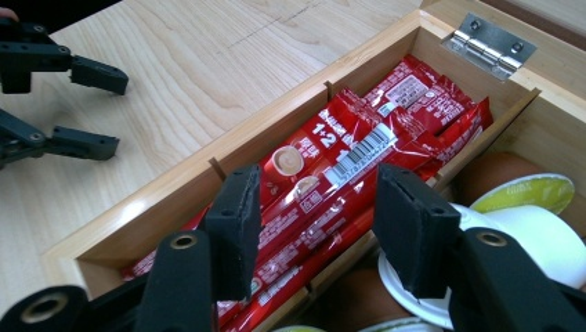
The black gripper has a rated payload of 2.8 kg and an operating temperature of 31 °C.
Prompt: Verify: width of the metal hinge at pixel (x=491, y=44) > 4.9 cm?
Response: No

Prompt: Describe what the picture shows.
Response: A black gripper is held over a divided wooden box containing shiny red packets, with white and yellow-green lidded items in the next compartment.

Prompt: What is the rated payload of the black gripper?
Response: Its rated payload is 2.8 kg.

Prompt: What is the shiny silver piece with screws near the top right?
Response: It is a metal hinge.

